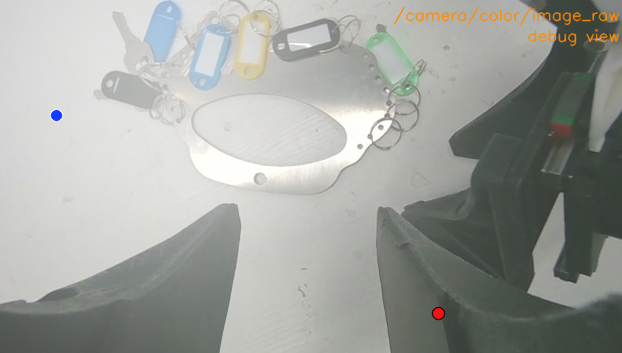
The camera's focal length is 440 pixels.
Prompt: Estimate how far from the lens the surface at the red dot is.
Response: 6.8 centimetres.

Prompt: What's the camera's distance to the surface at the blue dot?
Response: 33.6 centimetres.

